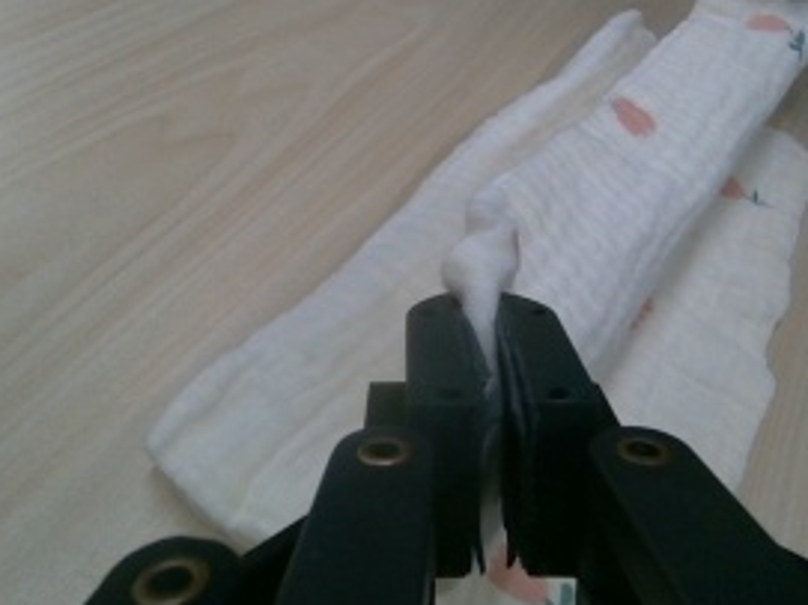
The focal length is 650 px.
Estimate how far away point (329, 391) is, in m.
0.168
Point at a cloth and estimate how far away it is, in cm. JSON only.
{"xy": [248, 430], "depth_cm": 15.7}
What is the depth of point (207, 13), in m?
0.257
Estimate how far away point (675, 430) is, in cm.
19.4
